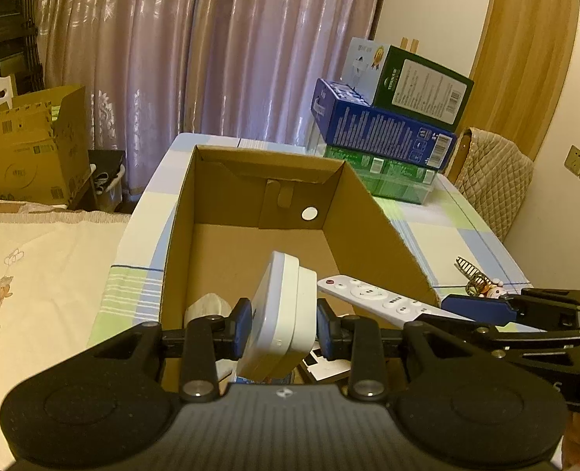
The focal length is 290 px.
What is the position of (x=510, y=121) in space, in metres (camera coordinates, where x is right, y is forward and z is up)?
(0.752, 0.719, 0.384)

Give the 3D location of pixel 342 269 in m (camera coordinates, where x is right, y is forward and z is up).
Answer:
(0.074, 0.404, -0.048)

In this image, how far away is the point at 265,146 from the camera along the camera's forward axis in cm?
69.7

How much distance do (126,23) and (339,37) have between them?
1.105m

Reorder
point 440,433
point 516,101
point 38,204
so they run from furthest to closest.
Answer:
point 38,204
point 516,101
point 440,433

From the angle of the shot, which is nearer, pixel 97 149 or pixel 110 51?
pixel 110 51

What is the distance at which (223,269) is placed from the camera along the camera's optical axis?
37.2 cm

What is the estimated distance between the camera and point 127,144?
1.432 metres

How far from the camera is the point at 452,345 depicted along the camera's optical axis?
77mm

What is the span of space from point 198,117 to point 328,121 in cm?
109.1

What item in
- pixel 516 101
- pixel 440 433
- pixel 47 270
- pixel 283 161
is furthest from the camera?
pixel 516 101

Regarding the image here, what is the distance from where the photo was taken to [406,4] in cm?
87.8

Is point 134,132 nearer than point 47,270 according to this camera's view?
No

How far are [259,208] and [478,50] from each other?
0.780 m

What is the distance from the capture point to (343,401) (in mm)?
56

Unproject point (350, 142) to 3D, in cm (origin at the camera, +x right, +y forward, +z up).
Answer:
(11.5, 52.8, 17.6)

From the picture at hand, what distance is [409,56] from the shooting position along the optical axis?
1.369 ft

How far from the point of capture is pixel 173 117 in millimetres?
1386

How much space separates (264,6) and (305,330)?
59.10 inches

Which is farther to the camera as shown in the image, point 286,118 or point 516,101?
point 286,118

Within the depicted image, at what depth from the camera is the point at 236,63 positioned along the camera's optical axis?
1.256 metres

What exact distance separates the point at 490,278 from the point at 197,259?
53.6 cm

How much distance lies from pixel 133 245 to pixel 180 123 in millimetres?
1254
